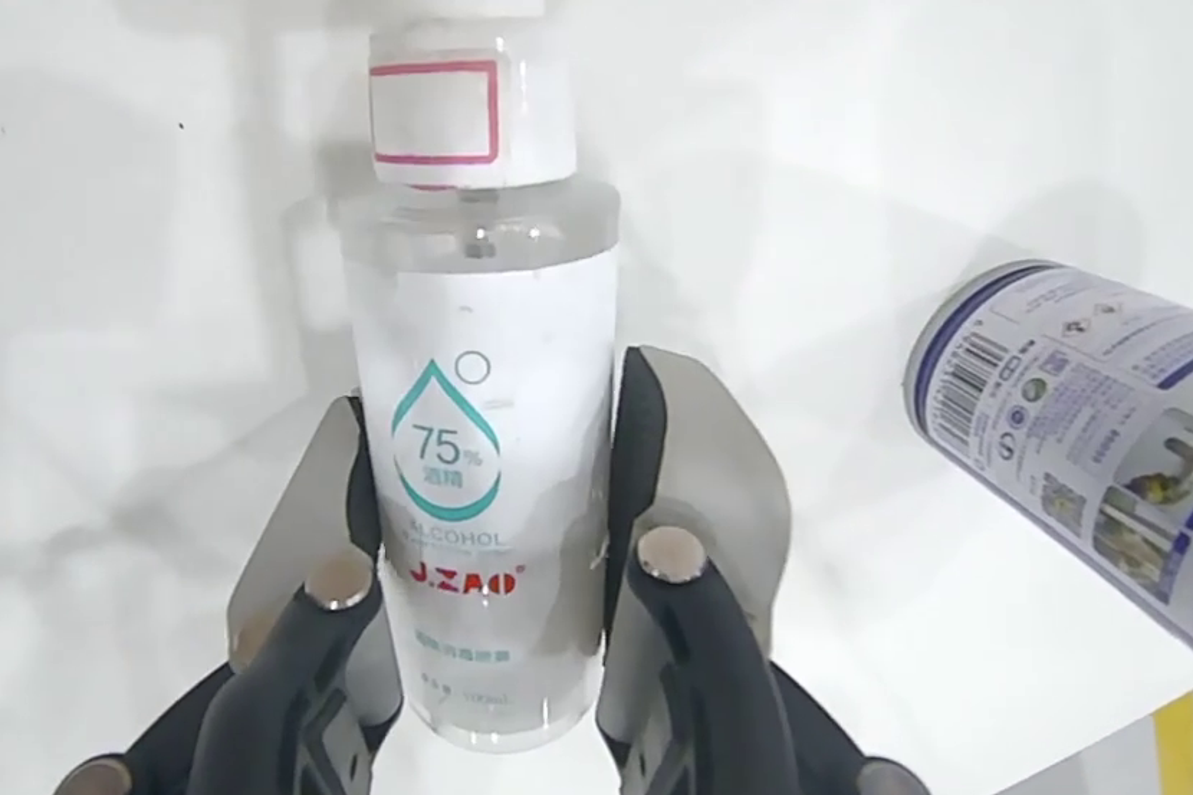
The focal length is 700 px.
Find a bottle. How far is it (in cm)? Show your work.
Location: (479, 255)
Endpoints: (345, 263), (615, 263)
Size in the image = 615 - 345 = 270 px
Real size ≈ 3.5 cm
Depth = focal length * real size / size in the image = 700 * 3.5 / 270 = 9.1 cm
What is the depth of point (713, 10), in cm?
10.7
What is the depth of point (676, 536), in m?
0.085
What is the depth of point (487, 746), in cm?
11.4
